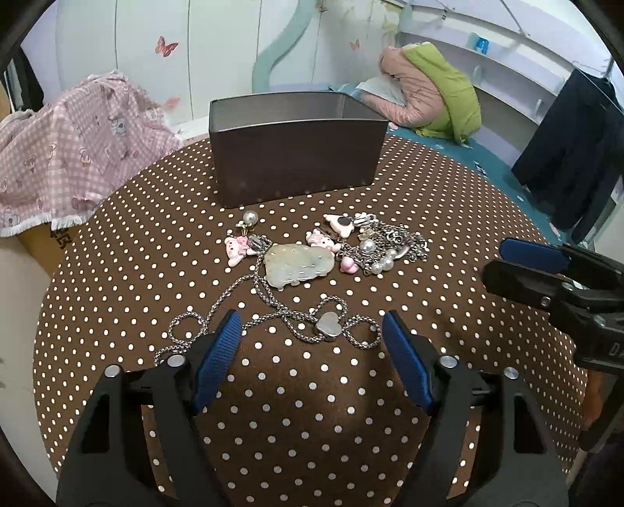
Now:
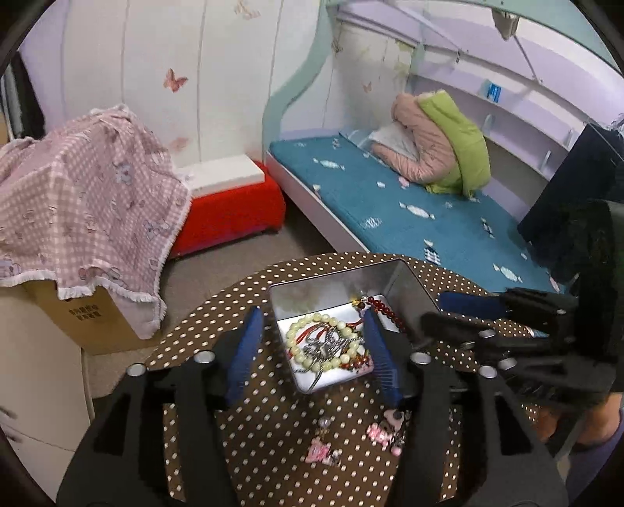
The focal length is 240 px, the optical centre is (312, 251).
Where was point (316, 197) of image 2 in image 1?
hidden
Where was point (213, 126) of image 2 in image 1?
[204, 84]
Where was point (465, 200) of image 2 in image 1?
[457, 145]
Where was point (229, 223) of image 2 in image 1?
hidden
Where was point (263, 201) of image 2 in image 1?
hidden
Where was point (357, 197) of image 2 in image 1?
hidden
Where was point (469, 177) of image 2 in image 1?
[459, 121]
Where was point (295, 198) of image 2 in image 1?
hidden
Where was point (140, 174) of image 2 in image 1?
[134, 127]
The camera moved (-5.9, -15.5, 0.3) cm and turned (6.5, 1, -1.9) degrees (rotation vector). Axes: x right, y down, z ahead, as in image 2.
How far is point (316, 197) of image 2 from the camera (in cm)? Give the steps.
In image 1: hidden, so can't triangulate
Estimated depth ~ 100.4 cm
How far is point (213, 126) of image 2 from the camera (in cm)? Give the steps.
In image 1: (204, 84)
Lens distortion: too large to triangulate
Estimated depth ~ 108.4 cm
